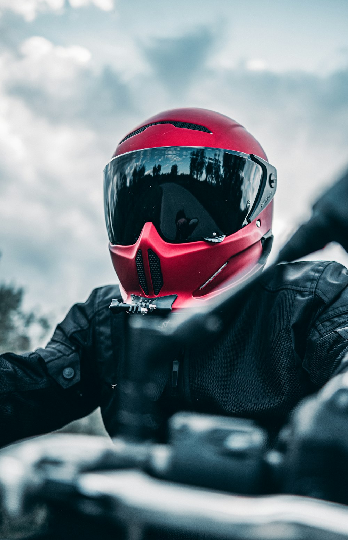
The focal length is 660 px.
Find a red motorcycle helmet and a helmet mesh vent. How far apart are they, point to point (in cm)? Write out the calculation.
Red motorcycle helmet: pixel (188, 206), depth ≈ 88.6 cm
Helmet mesh vent: pixel (174, 123), depth ≈ 96.3 cm
Offset across the image ≈ 13.2 cm
Depth offset = 96.3 - 88.6 = 7.7 cm
Distance = sqrt(offset across the image^2 + depth offset^2) = sqrt(13.2^2 + 7.7^2) = 15.3 cm
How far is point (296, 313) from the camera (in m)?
0.820
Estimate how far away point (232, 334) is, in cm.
86.3
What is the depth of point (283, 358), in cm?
81.2
